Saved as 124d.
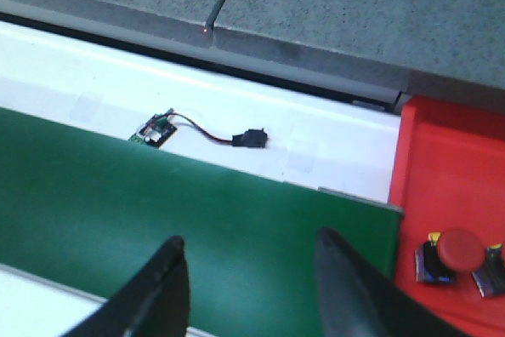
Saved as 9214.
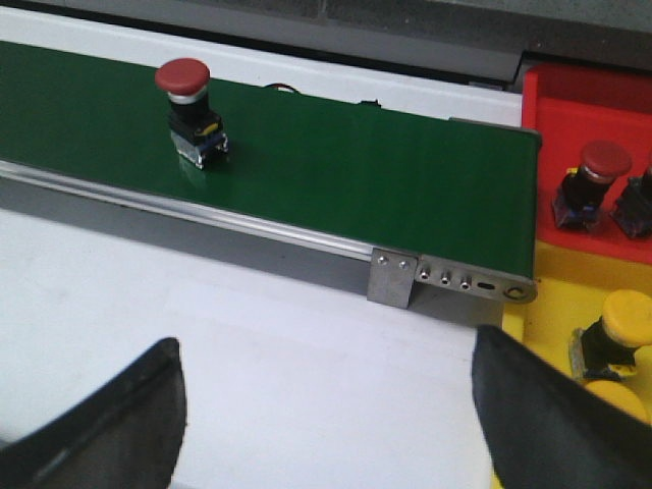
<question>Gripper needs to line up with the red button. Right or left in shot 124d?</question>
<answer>right</answer>
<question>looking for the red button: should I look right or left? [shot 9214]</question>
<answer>left</answer>
